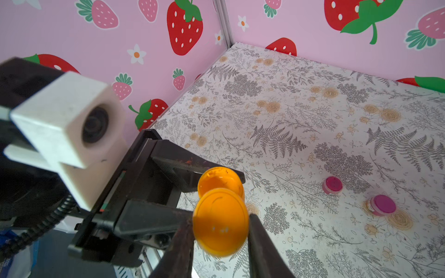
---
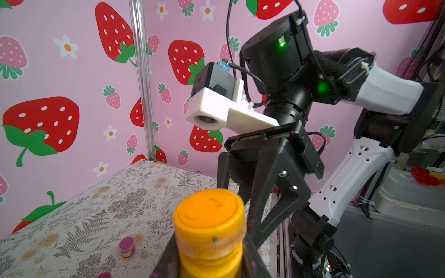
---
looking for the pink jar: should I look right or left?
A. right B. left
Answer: B. left
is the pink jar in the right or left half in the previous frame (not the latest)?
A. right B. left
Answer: A. right
